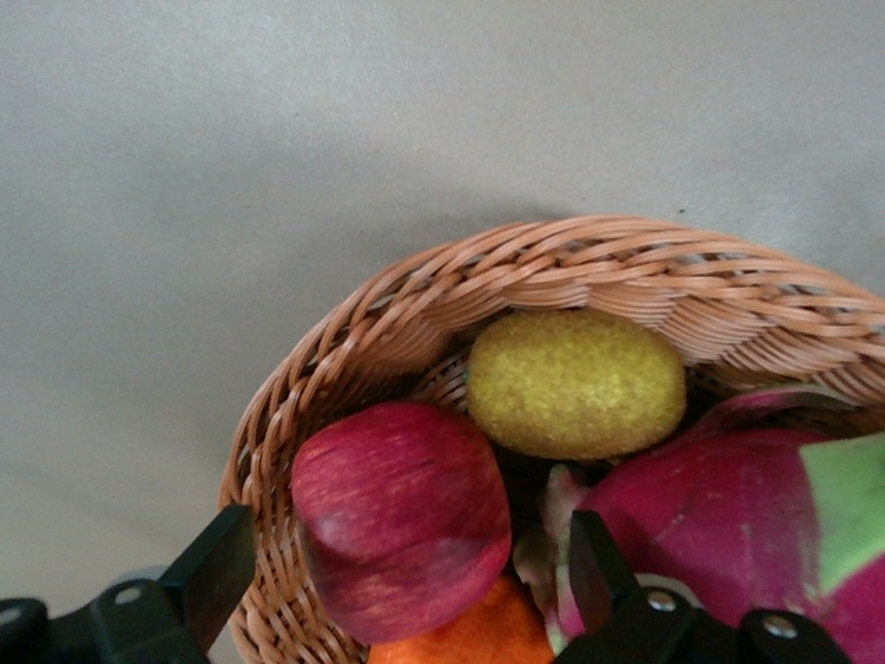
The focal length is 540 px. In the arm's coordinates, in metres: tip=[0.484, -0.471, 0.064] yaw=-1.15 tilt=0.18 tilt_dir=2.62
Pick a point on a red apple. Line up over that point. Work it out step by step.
Red apple: at (403, 519)
Spot straight below the gripper: (413, 540)
Error right in the picture ≈ 0.002 m
Error up in the picture ≈ 0.017 m
Picture right, in the arm's axes = (cos(yaw), sin(yaw)) = (cos(-1.15), sin(-1.15)) = (0.408, -0.913)
Picture up, in the arm's axes = (-sin(yaw), cos(yaw)) = (0.913, 0.408)
Move = error right · picture right + error up · picture up = 0.002 · (0.408, -0.913) + 0.017 · (0.913, 0.408) = (0.016, 0.005) m
Goal = tip + move = (0.484, -0.471) + (0.016, 0.005) = (0.500, -0.466) m
Length of the move = √(0.016² + 0.005²) = 0.017 m
Lined up before moving (within 0.02 m)? 0.017 < 0.02, so yes
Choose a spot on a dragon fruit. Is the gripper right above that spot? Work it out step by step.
Dragon fruit: at (719, 526)
Spot straight below the gripper: (413, 540)
Error right in the picture ≈ 0.080 m
Error up in the picture ≈ 0.024 m
Picture right, in the arm's axes = (cos(yaw), sin(yaw)) = (cos(-1.15), sin(-1.15)) = (0.408, -0.913)
Picture up, in the arm's axes = (-sin(yaw), cos(yaw)) = (0.913, 0.408)
Move = error right · picture right + error up · picture up = 0.080 · (0.408, -0.913) + 0.024 · (0.913, 0.408) = (0.055, -0.063) m
Goal = tip + move = (0.484, -0.471) + (0.055, -0.063) = (0.539, -0.534) m
Length of the move = √(0.055² + (-0.063)²) = 0.084 m
Lined up (within 0.02 m)? 0.084 ≥ 0.02, so no
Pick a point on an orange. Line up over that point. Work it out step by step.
Orange: at (450, 641)
Spot straight below the gripper: (413, 540)
Error right in the picture ≈ 0.011 m
Error up in the picture ≈ -0.037 m
Picture right, in the arm's axes = (cos(yaw), sin(yaw)) = (cos(-1.15), sin(-1.15)) = (0.408, -0.913)
Picture up, in the arm's axes = (-sin(yaw), cos(yaw)) = (0.913, 0.408)
Move = error right · picture right + error up · picture up = 0.011 · (0.408, -0.913) + (-0.037) · (0.913, 0.408) = (-0.029, -0.025) m
Goal = tip + move = (0.484, -0.471) + (-0.029, -0.025) = (0.455, -0.496) m
Length of the move = √((-0.029)² + (-0.025)²) = 0.038 m
Lined up before moving (within 0.02 m)? 0.038 ≥ 0.02, so no
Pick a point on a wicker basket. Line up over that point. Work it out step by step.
Wicker basket: at (416, 291)
Spot straight below the gripper: (413, 540)
Error right in the picture ≈ 0.003 m
Error up in the picture ≈ 0.077 m
Picture right, in the arm's axes = (cos(yaw), sin(yaw)) = (cos(-1.15), sin(-1.15)) = (0.408, -0.913)
Picture up, in the arm's axes = (-sin(yaw), cos(yaw)) = (0.913, 0.408)
Move = error right · picture right + error up · picture up = 0.003 · (0.408, -0.913) + 0.077 · (0.913, 0.408) = (0.072, 0.029) m
Goal = tip + move = (0.484, -0.471) + (0.072, 0.029) = (0.556, -0.442) m
Length of the move = √(0.072² + 0.029²) = 0.078 m
Lined up before moving (within 0.02 m)? 0.078 ≥ 0.02, so no
